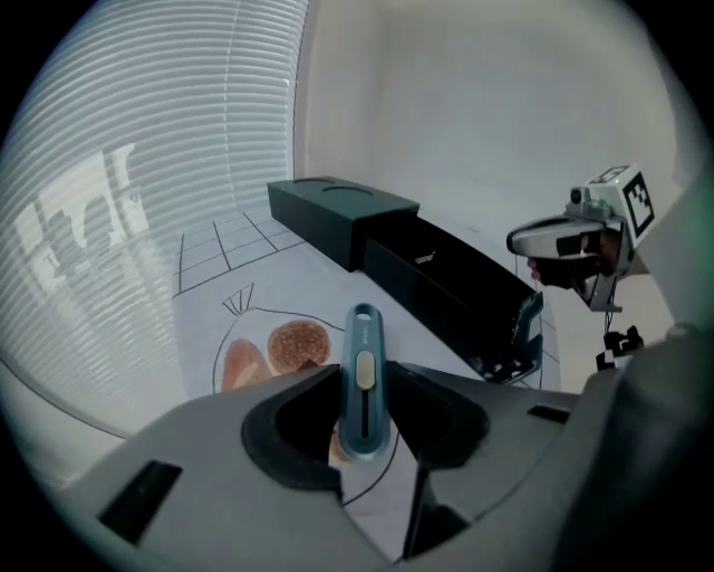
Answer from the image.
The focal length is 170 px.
Where along the depth axis is the point at column 203, row 246, counting from the camera? Tell me briefly.
=> Estimated at 209mm.
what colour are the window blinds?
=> white
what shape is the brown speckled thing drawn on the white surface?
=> roughly round
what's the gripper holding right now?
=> a small box cutter
Estimate the camera's range to the utility knife at column 364, row 331. Tell me briefly.
=> Roughly 113mm from the viewpoint.
Is the point at column 395, row 291 nearer the camera than the point at column 324, row 240, or is it the reverse? Tell me briefly.
=> Should be the point at column 395, row 291.
